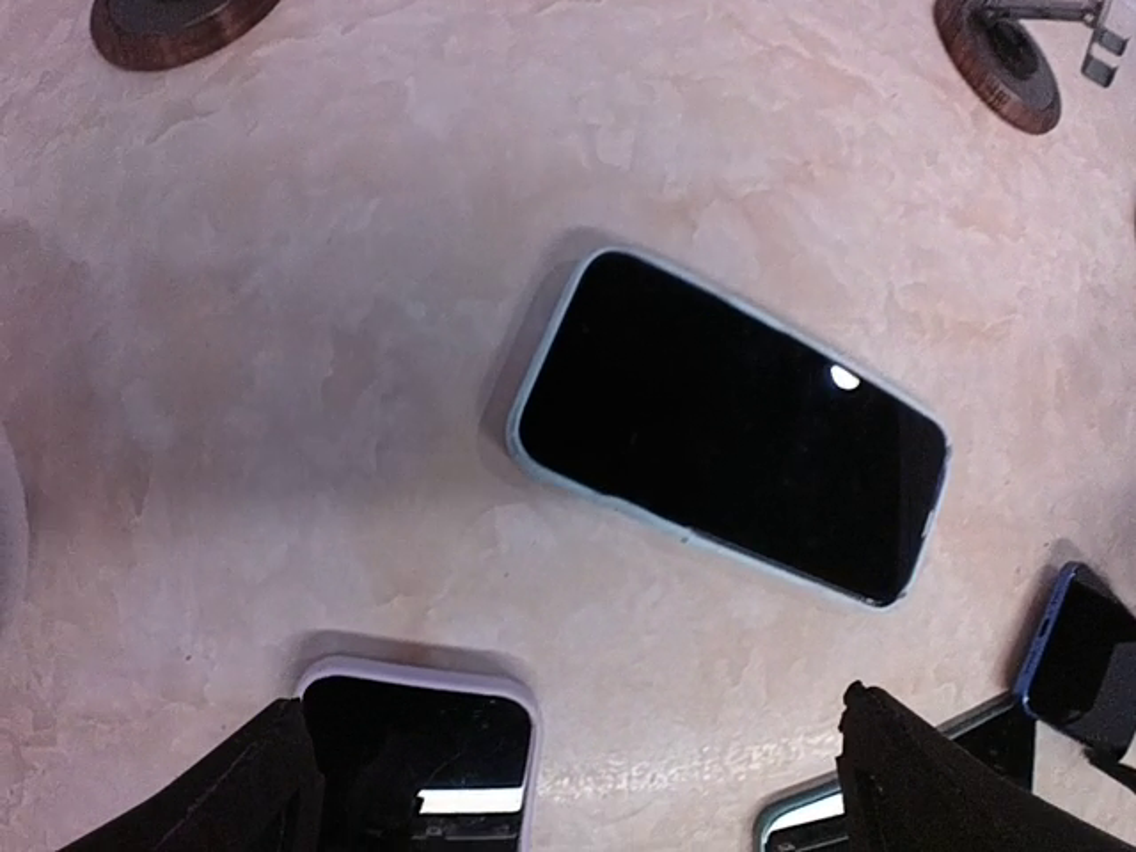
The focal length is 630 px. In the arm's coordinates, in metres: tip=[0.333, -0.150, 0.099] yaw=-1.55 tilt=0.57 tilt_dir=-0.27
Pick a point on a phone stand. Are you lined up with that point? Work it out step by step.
Phone stand: pixel (996, 54)
Where the gripper would land: (521, 622)
Error right in the picture ≈ 0.240 m
Error up in the picture ≈ 0.248 m
Picture right, in the arm's axes = (cos(yaw), sin(yaw)) = (cos(-1.55), sin(-1.55)) = (0.021, -1.000)
Picture up, in the arm's axes = (-sin(yaw), cos(yaw)) = (1.000, 0.021)
Move = error right * picture right + error up * picture up = 0.240 * (0.021, -1.000) + 0.248 * (1.000, 0.021) = (0.253, -0.235) m
Target = tip + move = (0.333, -0.150) + (0.253, -0.235) = (0.586, -0.385) m
Length of the move = sqrt(0.253^2 + (-0.235)^2) = 0.345 m
Lined up (within 0.02 m)? 0.345 >= 0.02, so no
